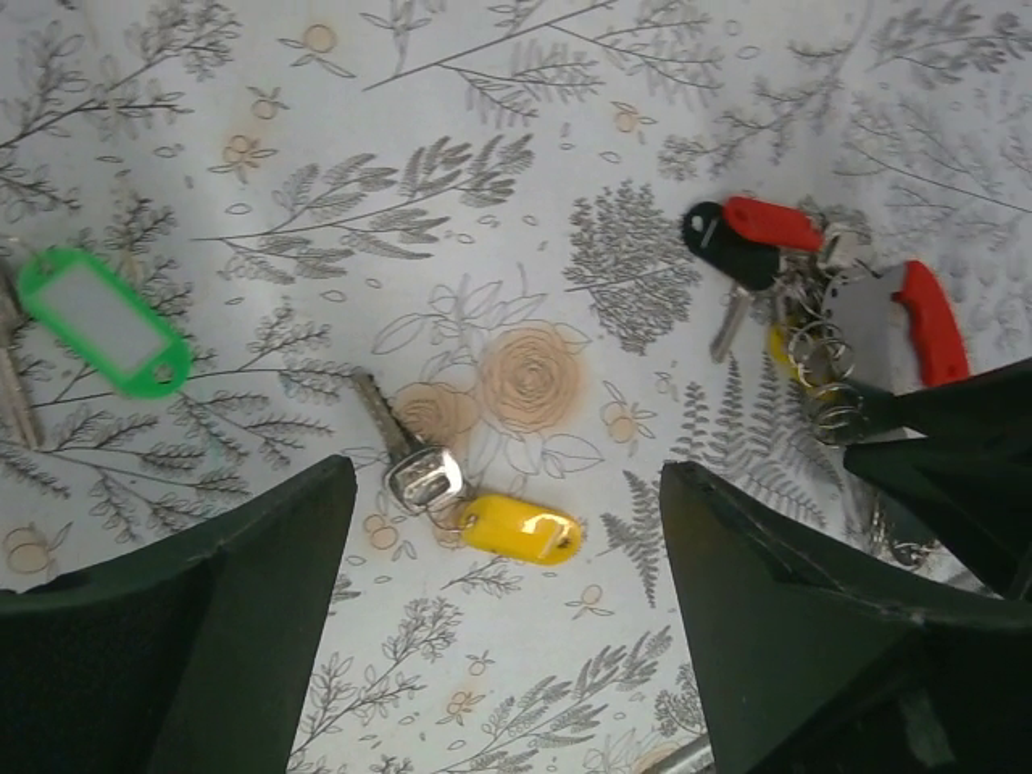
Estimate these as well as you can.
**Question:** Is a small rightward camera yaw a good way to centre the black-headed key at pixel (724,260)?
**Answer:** Yes

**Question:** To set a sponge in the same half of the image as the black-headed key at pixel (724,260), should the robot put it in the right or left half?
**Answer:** Right

